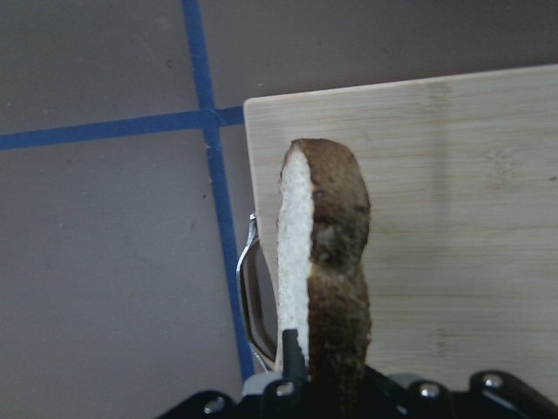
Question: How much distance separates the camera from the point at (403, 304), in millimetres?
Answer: The camera is 216 mm from the point at (403, 304).

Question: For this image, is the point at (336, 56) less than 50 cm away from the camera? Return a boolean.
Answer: True

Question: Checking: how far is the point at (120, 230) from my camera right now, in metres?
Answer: Looks like 0.265 m.

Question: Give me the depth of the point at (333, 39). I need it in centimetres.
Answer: I'd estimate 20.5 cm.

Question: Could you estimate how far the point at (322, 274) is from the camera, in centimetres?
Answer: Depth: 10.9 cm.

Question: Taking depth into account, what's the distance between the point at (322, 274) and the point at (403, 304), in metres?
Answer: Estimated: 0.125 m.

